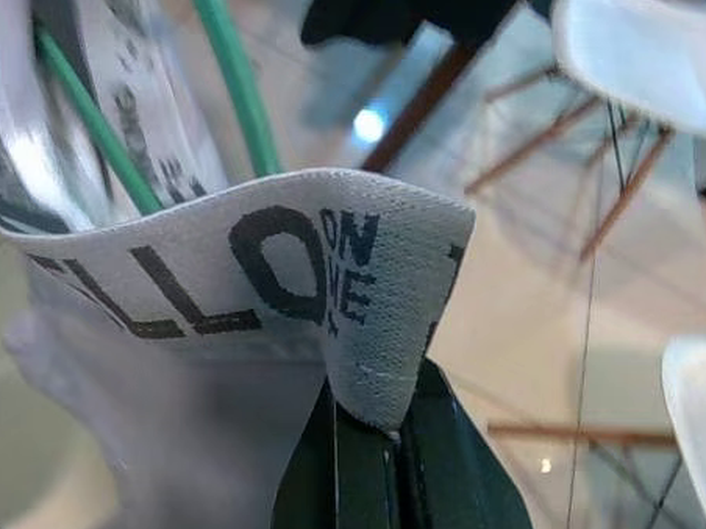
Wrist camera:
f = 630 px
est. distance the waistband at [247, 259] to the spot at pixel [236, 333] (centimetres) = 2
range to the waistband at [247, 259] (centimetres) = 9
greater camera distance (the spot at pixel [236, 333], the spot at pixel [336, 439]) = spot at pixel [236, 333]
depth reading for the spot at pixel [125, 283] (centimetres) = 10
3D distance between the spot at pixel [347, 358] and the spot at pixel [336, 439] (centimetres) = 1
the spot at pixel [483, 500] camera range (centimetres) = 7
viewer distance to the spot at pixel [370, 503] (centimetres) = 7
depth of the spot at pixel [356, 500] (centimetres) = 7
